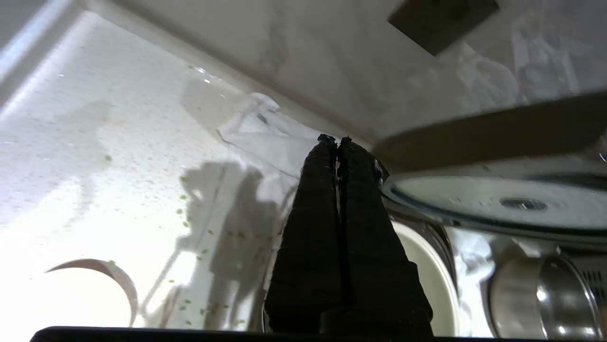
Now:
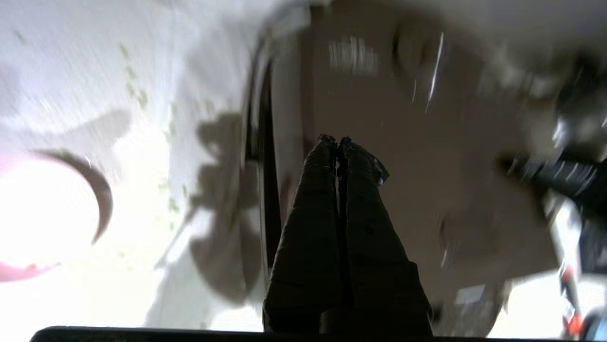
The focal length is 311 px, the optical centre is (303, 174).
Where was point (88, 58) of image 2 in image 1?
[165, 189]
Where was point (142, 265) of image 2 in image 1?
out of view
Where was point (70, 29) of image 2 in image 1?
[159, 165]
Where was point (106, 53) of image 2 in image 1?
[180, 186]
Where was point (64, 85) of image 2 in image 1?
[141, 210]
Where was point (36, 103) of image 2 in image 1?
[116, 223]
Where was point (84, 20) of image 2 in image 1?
[172, 159]
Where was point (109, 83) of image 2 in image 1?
[176, 212]
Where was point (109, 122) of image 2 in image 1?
[166, 245]
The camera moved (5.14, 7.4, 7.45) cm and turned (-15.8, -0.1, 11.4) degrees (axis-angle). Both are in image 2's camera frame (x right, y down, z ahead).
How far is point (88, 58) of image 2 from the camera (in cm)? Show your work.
Same point in image 1: (165, 189)
Lens distortion: small
With the camera's turn undone = (165, 189) rotated by (15.8, 0.1, -11.4) degrees = (161, 130)
Shift in x = 161 - 88 = 73 px
Pixels from centre = 161 - 303 = -142 px
Depth = (focal length * move right - pixels from centre * move ahead) / shift = (311 * 5.14 - (-142) * 7.45) / 73 = (1598.54 - (-1057.9)) / 73 = 2656.44 / 73 = 36.4 cm
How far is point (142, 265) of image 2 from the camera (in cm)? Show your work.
Same point in image 1: out of view, so can't triangulate
Estimated depth: about 34.8 cm
